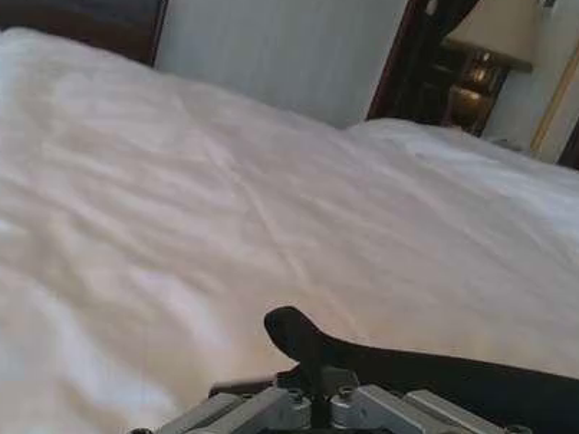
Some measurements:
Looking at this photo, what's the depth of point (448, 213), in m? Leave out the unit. 0.923
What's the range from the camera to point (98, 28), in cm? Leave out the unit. 277.8
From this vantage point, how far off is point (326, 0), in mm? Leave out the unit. 3612
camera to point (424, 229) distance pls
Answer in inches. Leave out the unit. 30.7
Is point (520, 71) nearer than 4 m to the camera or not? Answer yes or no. Yes.
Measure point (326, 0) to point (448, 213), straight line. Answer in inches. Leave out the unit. 118.3
